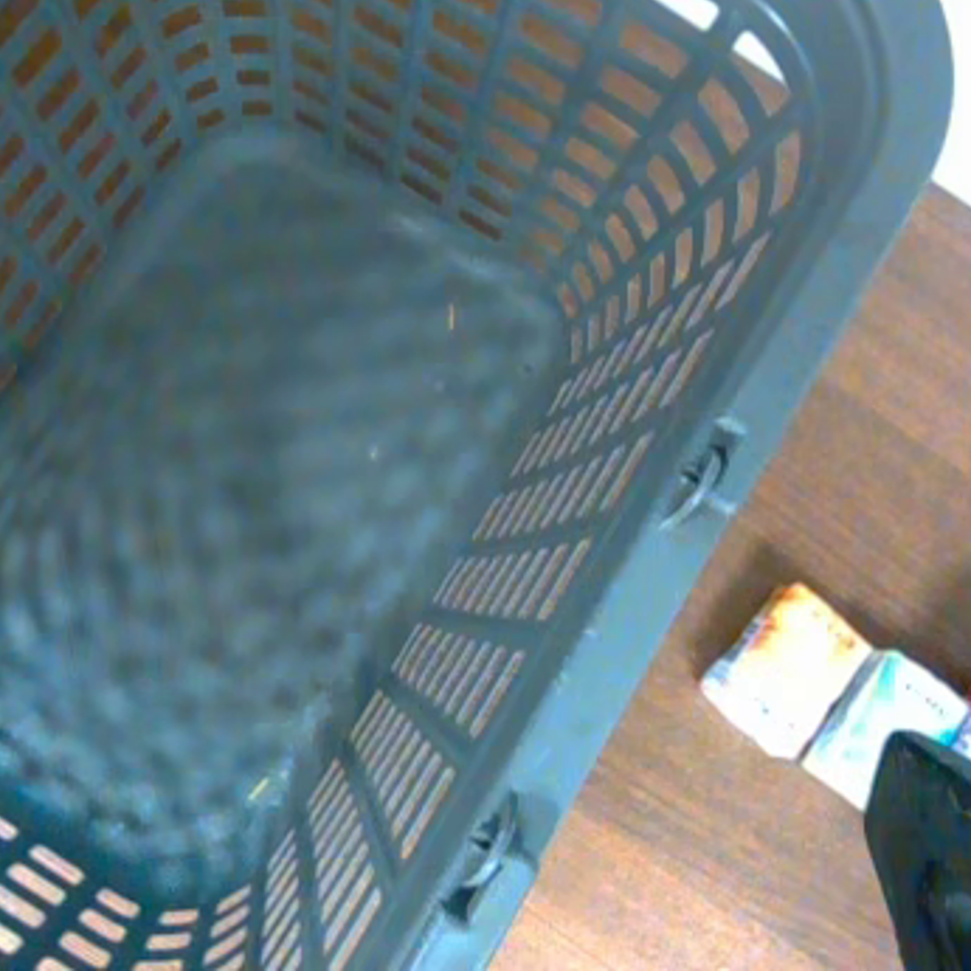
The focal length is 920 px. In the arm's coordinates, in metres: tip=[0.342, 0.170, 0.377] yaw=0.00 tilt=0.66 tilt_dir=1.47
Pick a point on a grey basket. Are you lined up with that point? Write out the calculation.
Grey basket: at (417, 209)
Where the gripper would land if lowered straight down: (360, 680)
Offset right in the image: about 0.024 m
Offset up in the image: about 0.243 m
Image right, in the arm's axes = (cos(yaw), sin(yaw)) = (cos(0.00), sin(0.00)) = (1.000, 0.000)
Image up, in the arm's axes = (-sin(yaw), cos(yaw)) = (0.000, 1.000)
Move = offset right * image right + offset up * image up = 0.024 * (1.000, 0.000) + 0.243 * (0.000, 1.000) = (0.024, 0.243) m
Target = tip + move = (0.342, 0.170) + (0.024, 0.243) = (0.366, 0.413) m
Length of the move = sqrt(0.024^2 + 0.243^2) = 0.244 m
Lined up (within 0.02 m)? 0.244 >= 0.02, so no
